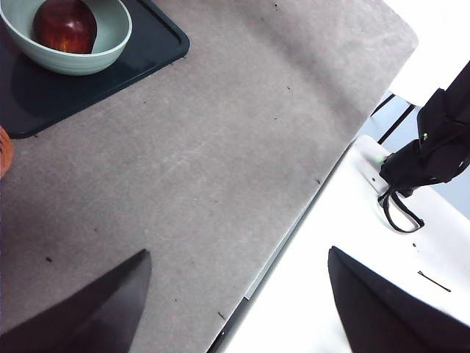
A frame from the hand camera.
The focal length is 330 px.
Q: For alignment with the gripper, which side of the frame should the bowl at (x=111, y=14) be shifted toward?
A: right
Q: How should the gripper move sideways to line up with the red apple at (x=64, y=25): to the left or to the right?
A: left
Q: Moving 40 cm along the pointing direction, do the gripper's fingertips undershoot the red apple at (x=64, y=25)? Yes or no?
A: no
